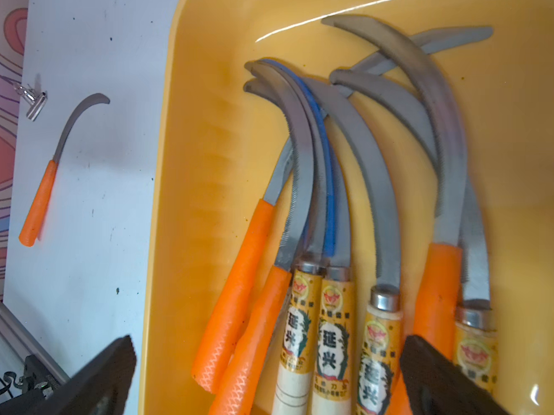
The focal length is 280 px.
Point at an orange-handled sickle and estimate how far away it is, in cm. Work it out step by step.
Pixel: (223, 329)
Endpoints: (201, 385), (273, 205)
Apparent span = √((273 - 201)² + (385 - 205)²) = 194 px
True span ≈ 14.2 cm
Distance = focal length × true span / apparent span = 280 × 14.2 / 194 = 20.5 cm
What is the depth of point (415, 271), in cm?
17.6
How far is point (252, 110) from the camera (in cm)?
24.3
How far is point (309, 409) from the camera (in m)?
0.195
